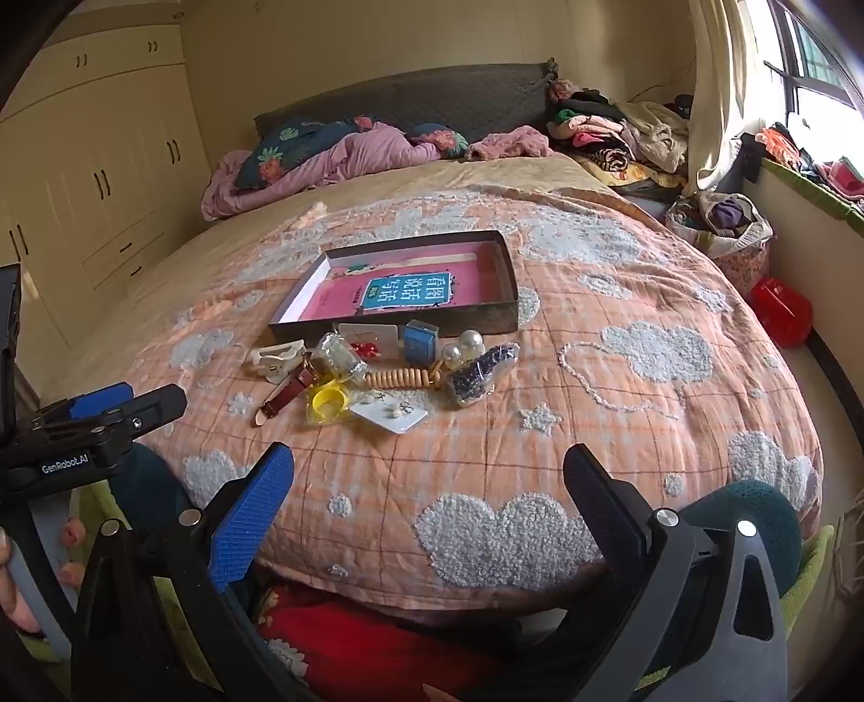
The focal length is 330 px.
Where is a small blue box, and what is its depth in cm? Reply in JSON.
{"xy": [421, 337], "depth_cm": 32.4}
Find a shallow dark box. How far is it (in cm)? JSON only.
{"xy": [490, 318], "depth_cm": 34.9}
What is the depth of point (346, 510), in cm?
24.8
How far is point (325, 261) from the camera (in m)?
0.541
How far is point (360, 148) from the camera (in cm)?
139.4
